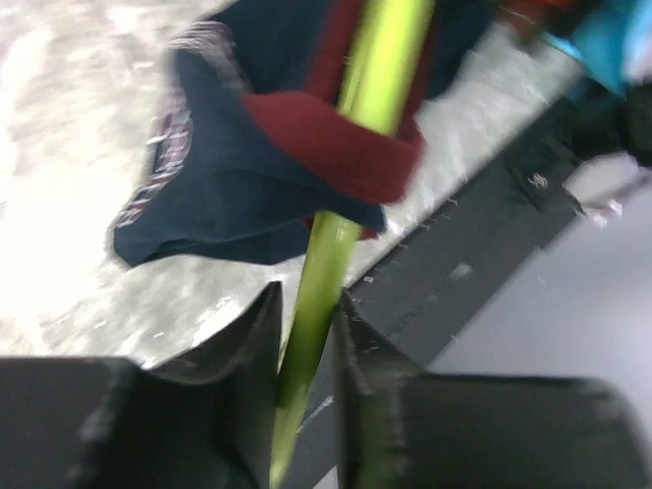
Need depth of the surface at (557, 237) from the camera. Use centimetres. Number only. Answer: 45.4
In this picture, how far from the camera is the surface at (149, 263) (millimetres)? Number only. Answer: 323
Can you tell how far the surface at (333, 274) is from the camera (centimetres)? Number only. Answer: 12.7
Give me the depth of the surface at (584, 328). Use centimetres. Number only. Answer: 47.5
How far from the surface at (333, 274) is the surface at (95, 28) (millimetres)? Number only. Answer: 307
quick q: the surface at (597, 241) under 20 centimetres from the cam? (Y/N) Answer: N.
